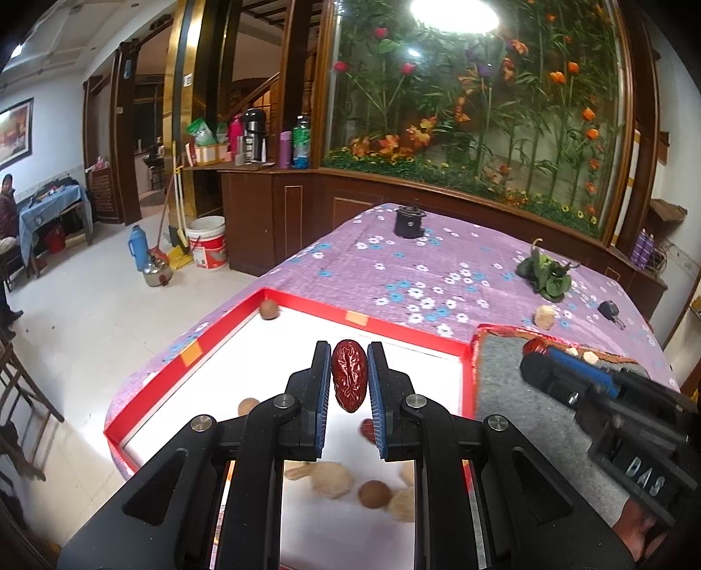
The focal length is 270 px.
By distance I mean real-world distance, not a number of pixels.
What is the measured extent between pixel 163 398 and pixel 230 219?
1.66m

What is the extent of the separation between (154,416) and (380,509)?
0.20m

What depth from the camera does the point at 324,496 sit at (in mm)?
139

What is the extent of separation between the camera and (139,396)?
0.537 ft

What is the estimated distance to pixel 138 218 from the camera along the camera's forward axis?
2697 millimetres

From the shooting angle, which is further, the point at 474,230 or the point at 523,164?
the point at 523,164

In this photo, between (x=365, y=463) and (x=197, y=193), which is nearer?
(x=365, y=463)

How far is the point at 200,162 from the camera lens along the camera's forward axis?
156.6 cm

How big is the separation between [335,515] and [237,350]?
192mm

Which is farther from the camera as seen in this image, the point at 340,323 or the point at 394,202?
the point at 394,202

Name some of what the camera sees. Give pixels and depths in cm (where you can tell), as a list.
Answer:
- black key fob (610, 310)
- black pot (410, 222): 57.7 cm
- red date (349, 380): 11.0 cm
- purple flowered cloth (438, 272): 47.1 cm
- red-rimmed tray (395, 334): 30.2 cm

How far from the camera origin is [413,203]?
1359 mm

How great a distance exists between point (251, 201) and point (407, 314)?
1.44 meters

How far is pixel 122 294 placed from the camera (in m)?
1.47

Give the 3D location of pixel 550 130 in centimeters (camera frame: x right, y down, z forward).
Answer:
(109.9, -84.2, 96.2)

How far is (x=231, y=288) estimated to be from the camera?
1.66 meters

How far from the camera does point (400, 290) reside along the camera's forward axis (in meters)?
0.41

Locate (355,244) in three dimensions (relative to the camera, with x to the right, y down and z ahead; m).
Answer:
(0.016, -0.086, 0.542)
